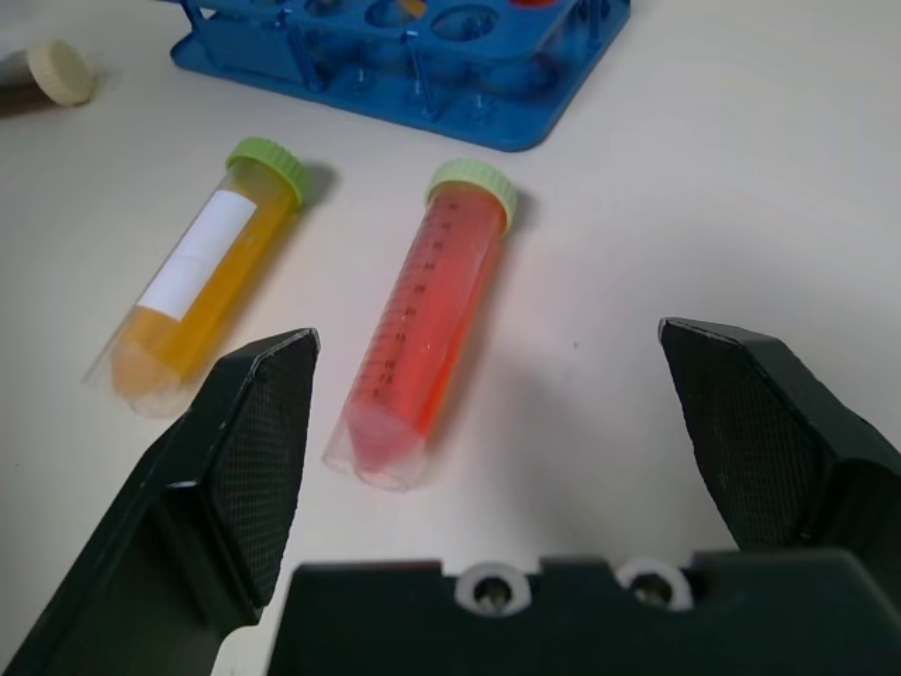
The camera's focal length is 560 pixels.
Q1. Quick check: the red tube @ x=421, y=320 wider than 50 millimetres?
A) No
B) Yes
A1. A

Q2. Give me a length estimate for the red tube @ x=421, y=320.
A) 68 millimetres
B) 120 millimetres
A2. B

